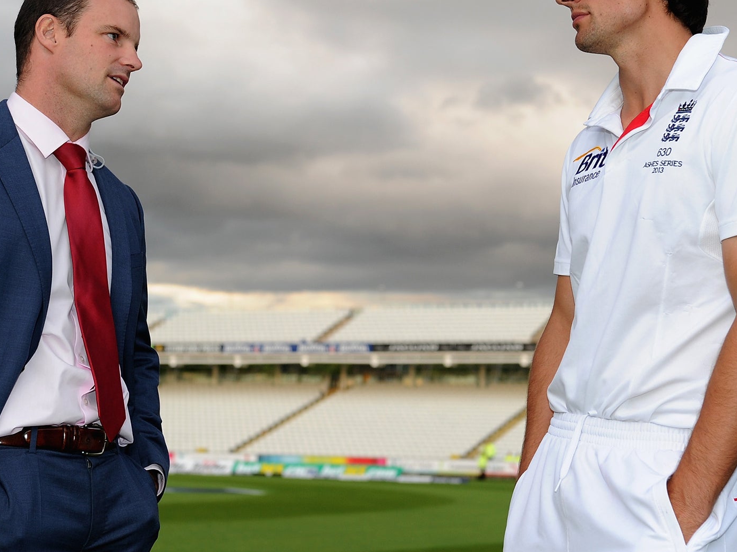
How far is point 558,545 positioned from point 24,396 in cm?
135

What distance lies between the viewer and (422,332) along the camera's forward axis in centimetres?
4965

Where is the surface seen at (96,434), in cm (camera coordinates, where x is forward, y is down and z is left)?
(271, 42, 71)

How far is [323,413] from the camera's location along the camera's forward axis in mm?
46818

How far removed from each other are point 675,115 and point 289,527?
1448 cm

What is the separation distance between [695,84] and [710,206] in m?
0.30

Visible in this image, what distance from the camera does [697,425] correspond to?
6.89 feet

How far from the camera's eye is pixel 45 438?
2.59m

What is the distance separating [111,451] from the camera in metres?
2.80

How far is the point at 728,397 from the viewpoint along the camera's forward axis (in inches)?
81.6

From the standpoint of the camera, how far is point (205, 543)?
43.7ft

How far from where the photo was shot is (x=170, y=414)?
49.8 meters

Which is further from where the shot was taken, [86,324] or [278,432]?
[278,432]

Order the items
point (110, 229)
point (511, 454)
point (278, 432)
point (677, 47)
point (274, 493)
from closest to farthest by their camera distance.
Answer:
point (677, 47), point (110, 229), point (274, 493), point (511, 454), point (278, 432)

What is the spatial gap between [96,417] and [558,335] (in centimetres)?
125

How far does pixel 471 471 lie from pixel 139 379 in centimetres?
3202

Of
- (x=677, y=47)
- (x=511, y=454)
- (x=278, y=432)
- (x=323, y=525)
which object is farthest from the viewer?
(x=278, y=432)

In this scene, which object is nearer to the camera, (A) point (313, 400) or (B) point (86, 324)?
(B) point (86, 324)

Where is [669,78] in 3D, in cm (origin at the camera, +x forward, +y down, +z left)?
(240, -46, -69)

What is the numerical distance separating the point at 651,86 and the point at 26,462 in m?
1.78

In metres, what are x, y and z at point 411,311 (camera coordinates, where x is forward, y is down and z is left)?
(52.20, 1.79, -2.14)

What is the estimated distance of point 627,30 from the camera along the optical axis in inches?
99.8

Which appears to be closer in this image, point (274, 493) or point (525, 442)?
point (525, 442)
